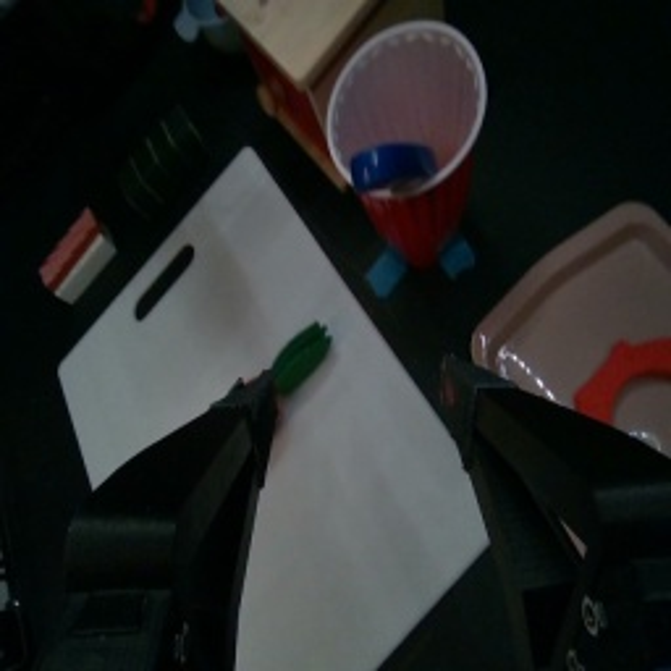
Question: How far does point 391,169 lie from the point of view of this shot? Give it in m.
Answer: 0.201 m

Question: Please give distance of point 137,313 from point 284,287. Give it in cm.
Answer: 17.1 cm

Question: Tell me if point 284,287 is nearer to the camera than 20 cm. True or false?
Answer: false

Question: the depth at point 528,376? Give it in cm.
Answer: 29.5 cm

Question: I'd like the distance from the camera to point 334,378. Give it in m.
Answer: 0.341 m

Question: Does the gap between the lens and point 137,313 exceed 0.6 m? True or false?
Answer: false

